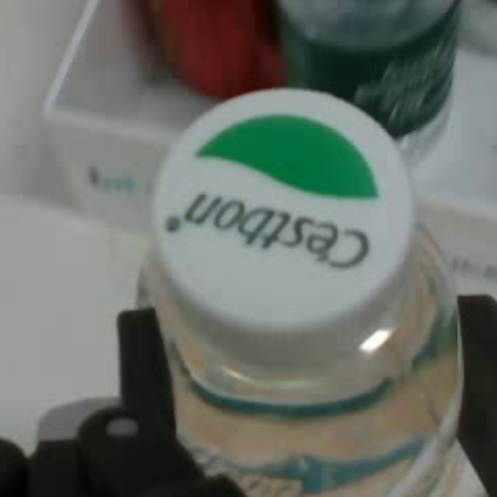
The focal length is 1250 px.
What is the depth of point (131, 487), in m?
0.133
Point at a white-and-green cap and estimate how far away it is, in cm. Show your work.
Pixel: (282, 208)
Edges: (283, 90), (283, 367)
Span in pixels = 367 − 90 = 277 px
Actual span ≈ 3.7 cm
Depth = focal length × actual span ÷ span in pixels = 1250 × 3.7 ÷ 277 = 16.7 cm
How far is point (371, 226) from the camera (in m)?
0.157
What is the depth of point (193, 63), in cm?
46.9
